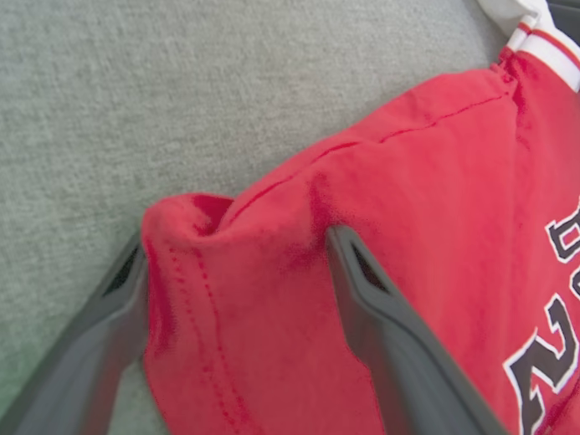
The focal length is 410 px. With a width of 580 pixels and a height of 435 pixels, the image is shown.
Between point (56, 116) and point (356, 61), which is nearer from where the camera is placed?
point (56, 116)

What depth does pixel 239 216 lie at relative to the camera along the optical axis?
10.0 centimetres

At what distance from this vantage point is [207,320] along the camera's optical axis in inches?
3.62

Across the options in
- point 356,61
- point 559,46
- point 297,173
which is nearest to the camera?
point 297,173

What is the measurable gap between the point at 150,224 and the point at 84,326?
27 mm

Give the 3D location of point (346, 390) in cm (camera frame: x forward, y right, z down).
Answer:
(11.1, 1.4, 4.3)

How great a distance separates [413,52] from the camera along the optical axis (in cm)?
18.0

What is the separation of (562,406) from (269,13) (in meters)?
0.207

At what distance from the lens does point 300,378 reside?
0.343 feet

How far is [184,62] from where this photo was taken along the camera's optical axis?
10.8cm

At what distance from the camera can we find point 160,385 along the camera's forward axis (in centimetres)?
8.7

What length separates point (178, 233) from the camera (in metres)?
0.088

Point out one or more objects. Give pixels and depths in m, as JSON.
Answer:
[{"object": "garment", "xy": [412, 163], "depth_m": 0.135}]

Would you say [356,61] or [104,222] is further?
[356,61]

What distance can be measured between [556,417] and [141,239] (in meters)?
0.197

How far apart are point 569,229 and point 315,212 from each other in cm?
18.3

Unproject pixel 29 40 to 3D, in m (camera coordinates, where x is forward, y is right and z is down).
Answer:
(0.085, -0.060, -0.041)

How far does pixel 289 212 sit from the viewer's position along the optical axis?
0.105 meters
